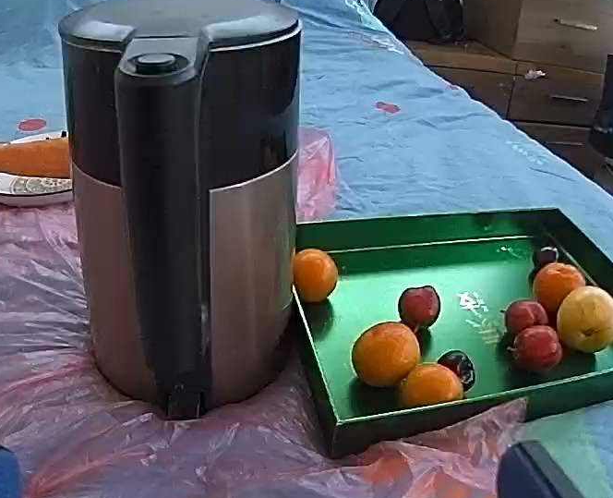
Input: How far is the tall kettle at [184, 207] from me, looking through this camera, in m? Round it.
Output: 0.22 metres from the camera.
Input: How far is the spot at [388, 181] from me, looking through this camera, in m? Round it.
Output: 0.63 metres from the camera.
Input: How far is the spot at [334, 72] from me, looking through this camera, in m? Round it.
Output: 1.03 metres from the camera.
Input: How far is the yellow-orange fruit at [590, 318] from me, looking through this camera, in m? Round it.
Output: 0.39 metres from the camera.
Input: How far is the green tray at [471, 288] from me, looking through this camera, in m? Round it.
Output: 0.47 metres from the camera.
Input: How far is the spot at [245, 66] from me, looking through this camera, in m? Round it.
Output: 0.25 metres from the camera.
